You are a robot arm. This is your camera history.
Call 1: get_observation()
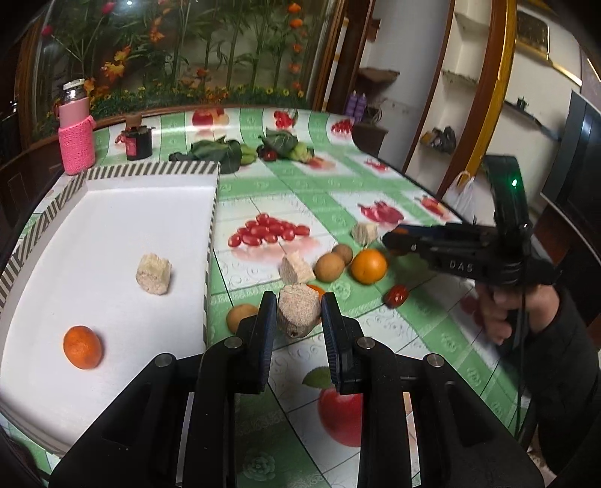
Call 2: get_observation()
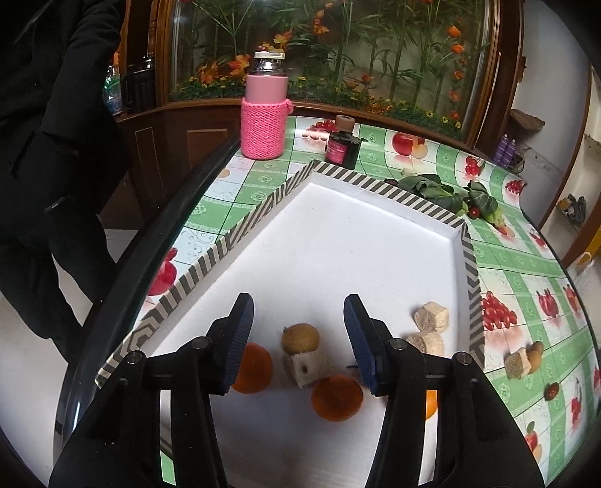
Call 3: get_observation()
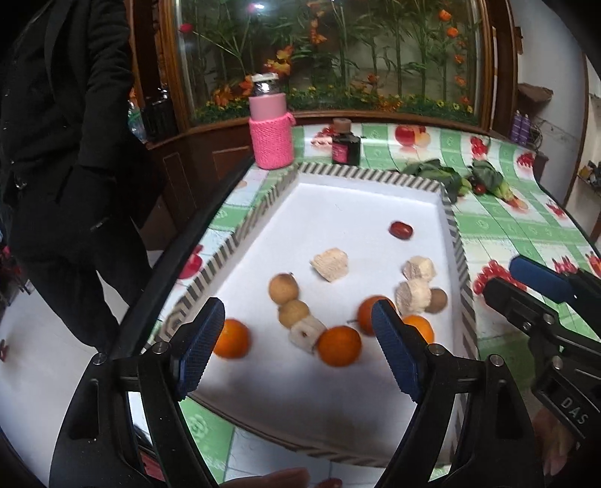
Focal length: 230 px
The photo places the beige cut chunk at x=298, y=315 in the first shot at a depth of 11.3 centimetres.
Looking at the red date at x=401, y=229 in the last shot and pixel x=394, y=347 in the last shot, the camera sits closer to pixel x=394, y=347 in the last shot.
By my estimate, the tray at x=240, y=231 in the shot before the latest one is 19.1 centimetres from the camera.
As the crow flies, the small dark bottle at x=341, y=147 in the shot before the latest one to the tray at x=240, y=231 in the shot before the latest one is 25.0 centimetres.
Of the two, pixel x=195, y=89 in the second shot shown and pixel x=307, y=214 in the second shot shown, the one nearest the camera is pixel x=307, y=214 in the second shot shown.
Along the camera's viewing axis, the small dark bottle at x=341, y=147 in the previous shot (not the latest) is 35.3 centimetres out.
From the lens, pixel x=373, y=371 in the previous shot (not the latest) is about 6.7 centimetres away.
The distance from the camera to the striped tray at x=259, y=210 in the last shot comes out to 25.9 centimetres.
